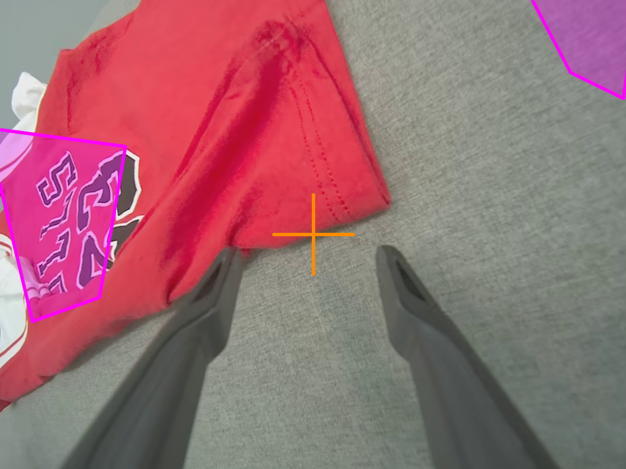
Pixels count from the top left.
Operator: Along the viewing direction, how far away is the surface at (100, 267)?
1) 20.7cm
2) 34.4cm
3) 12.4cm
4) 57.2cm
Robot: 1
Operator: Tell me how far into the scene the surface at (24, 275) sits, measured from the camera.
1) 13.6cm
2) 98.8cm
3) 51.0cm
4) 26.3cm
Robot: 4
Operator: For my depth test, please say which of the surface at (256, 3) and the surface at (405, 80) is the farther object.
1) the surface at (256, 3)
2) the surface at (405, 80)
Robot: 1
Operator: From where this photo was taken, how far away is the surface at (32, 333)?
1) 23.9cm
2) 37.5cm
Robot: 1
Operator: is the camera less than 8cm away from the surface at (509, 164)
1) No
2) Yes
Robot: 1
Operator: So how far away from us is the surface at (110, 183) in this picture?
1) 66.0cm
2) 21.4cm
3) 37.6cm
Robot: 2
